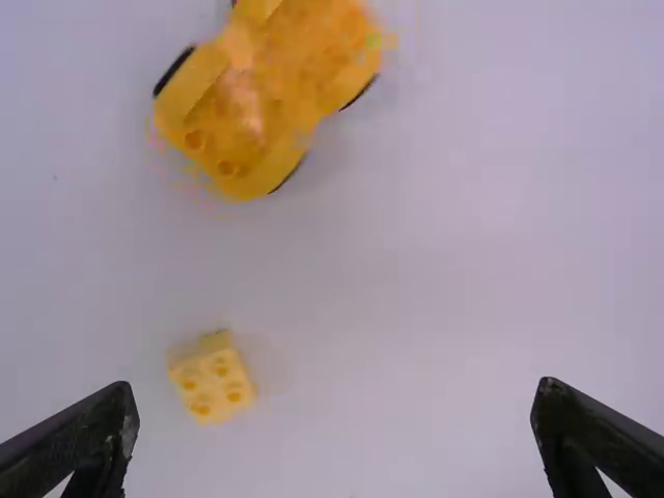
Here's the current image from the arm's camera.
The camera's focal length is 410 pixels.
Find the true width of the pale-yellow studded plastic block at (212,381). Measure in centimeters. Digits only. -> 3.4
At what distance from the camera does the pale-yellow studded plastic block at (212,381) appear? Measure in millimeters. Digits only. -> 198
